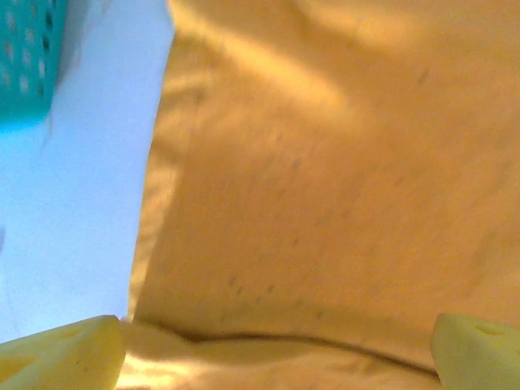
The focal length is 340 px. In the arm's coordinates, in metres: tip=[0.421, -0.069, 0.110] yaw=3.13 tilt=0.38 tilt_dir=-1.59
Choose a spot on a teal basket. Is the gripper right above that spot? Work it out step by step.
Teal basket: pixel (28, 25)
Where the gripper would land: (276, 258)
Error right in the picture ~ -0.116 m
Error up in the picture ~ 0.118 m
Picture right, in the arm's axes = (cos(yaw), sin(yaw)) = (cos(3.13), sin(3.13)) = (-1.000, 0.012)
Picture up, in the arm's axes = (-sin(yaw), cos(yaw)) = (-0.012, -1.000)
Move = error right * picture right + error up * picture up = -0.116 * (-1.000, 0.012) + 0.118 * (-0.012, -1.000) = (0.115, -0.119) m
New position = tip + move = (0.421, -0.069) + (0.115, -0.119) = (0.536, -0.188) m
Length of the move = sqrt(0.115**2 + (-0.119)**2) = 0.165 m
Lined up (within 0.02 m)? 0.165 >= 0.02, so no
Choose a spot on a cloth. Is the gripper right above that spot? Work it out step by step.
Cloth: pixel (346, 172)
Where the gripper would land: (276, 258)
Error right in the picture ~ 0.037 m
Error up in the picture ~ 0.045 m
Picture right, in the arm's axes = (cos(yaw), sin(yaw)) = (cos(3.13), sin(3.13)) = (-1.000, 0.012)
Picture up, in the arm's axes = (-sin(yaw), cos(yaw)) = (-0.012, -1.000)
Move = error right * picture right + error up * picture up = 0.037 * (-1.000, 0.012) + 0.045 * (-0.012, -1.000) = (-0.038, -0.045) m
New position = tip + move = (0.421, -0.069) + (-0.038, -0.045) = (0.383, -0.114) m
Length of the move = sqrt((-0.038)**2 + (-0.045)**2) = 0.059 m
Lined up (within 0.02 m)? 0.059 >= 0.02, so no
